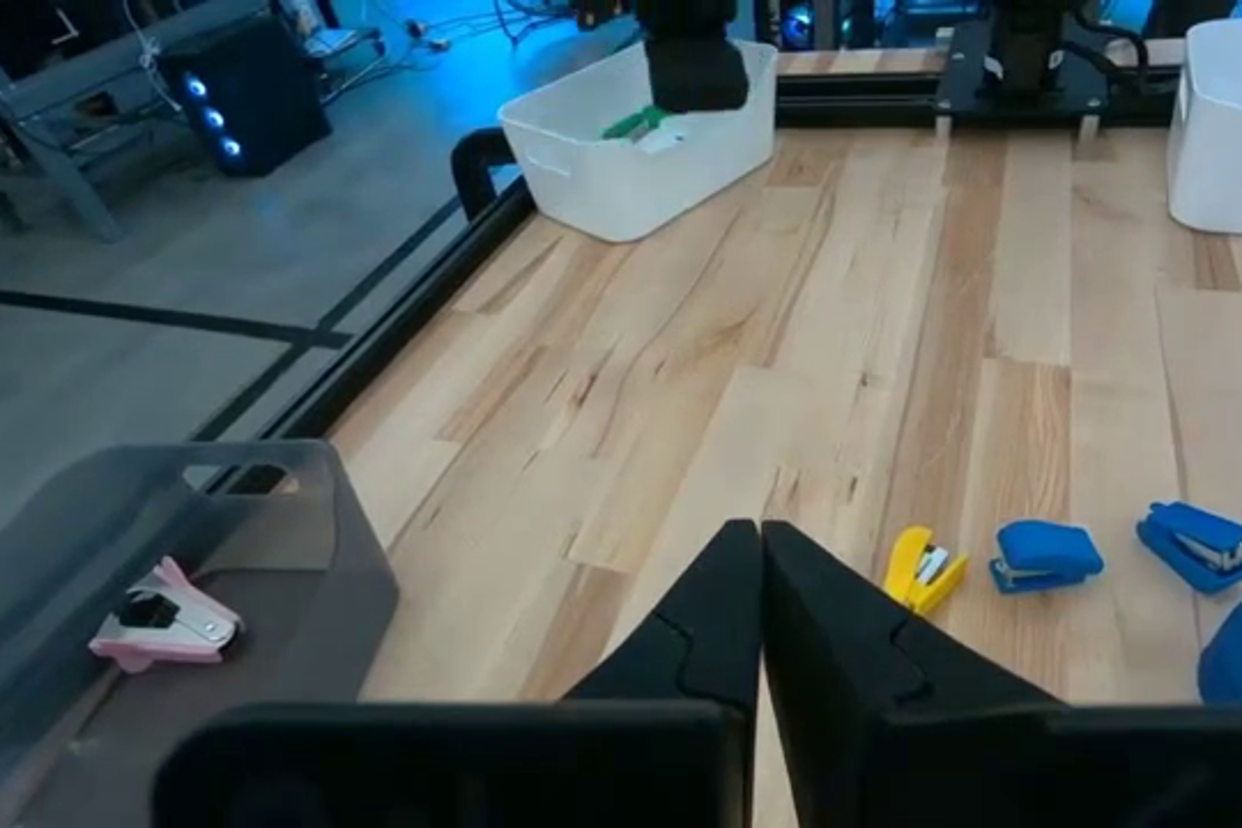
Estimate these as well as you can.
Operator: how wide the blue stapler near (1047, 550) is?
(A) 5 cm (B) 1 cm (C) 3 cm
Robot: C
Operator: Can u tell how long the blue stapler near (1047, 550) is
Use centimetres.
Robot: 4 cm
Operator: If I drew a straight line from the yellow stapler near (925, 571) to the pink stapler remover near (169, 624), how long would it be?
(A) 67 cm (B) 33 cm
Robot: B
